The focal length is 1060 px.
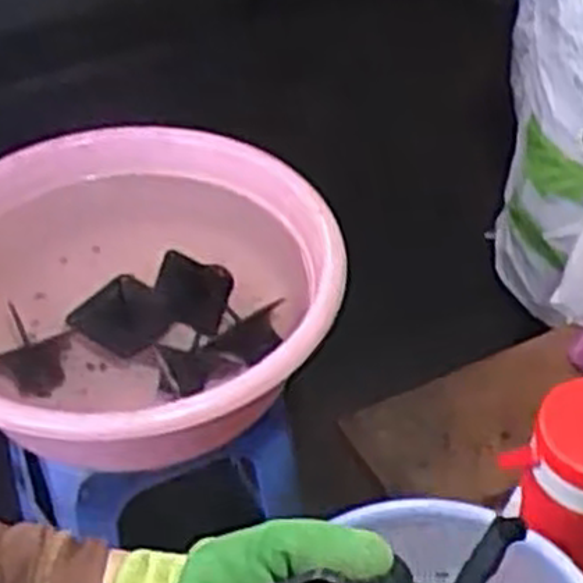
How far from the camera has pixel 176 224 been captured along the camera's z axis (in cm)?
120.6

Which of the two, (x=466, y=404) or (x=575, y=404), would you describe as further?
(x=466, y=404)

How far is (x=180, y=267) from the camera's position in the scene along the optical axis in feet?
3.884

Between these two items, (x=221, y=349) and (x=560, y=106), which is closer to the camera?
(x=221, y=349)

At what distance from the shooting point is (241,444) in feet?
3.679

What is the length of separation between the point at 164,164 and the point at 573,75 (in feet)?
1.709

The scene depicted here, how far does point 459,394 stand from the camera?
3.544ft

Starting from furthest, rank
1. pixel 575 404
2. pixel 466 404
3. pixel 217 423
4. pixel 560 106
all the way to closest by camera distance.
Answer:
pixel 560 106, pixel 466 404, pixel 217 423, pixel 575 404

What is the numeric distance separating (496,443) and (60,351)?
1.498 feet

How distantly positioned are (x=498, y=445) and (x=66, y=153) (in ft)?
1.940

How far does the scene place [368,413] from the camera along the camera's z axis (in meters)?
1.092

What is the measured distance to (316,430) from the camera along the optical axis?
43.80 inches

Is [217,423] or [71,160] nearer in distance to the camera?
[217,423]

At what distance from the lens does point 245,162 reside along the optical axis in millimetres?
1207

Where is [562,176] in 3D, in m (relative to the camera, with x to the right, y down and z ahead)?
(0.365, -0.156, 1.411)

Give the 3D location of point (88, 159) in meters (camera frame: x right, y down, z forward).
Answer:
(-0.234, -0.152, 1.241)

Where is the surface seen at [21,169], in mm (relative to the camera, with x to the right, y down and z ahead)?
(-309, -140, 1240)

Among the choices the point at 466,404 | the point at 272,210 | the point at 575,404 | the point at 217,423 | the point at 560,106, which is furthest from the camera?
the point at 560,106

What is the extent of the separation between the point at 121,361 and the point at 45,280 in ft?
0.577

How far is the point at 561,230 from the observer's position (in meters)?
1.446

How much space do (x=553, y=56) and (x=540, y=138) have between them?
0.442ft

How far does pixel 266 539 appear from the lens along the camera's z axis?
430 mm

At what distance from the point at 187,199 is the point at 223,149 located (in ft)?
0.231
